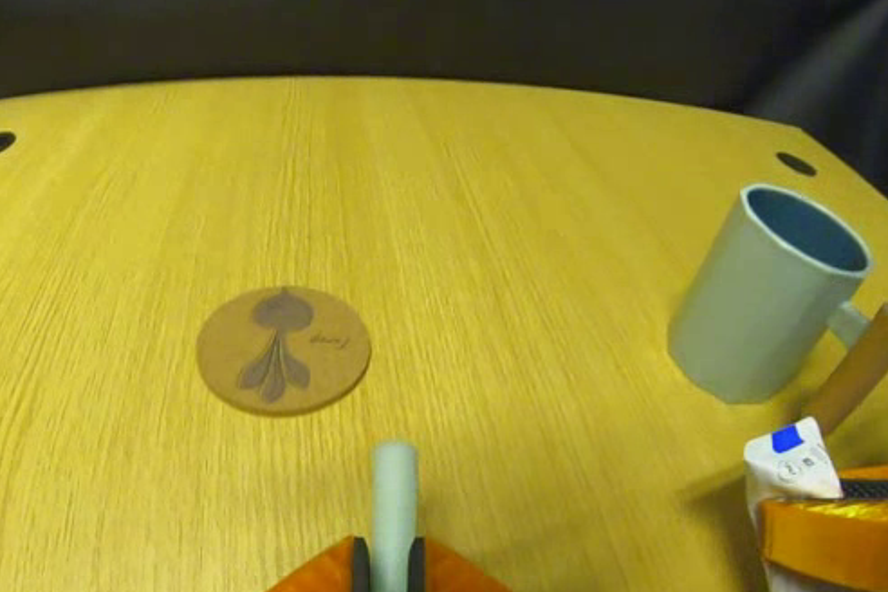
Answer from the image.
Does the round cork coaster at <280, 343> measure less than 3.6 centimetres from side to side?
No.
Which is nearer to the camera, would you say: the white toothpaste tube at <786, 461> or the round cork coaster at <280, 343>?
The white toothpaste tube.
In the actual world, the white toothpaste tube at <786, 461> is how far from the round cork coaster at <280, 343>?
About 211 millimetres.
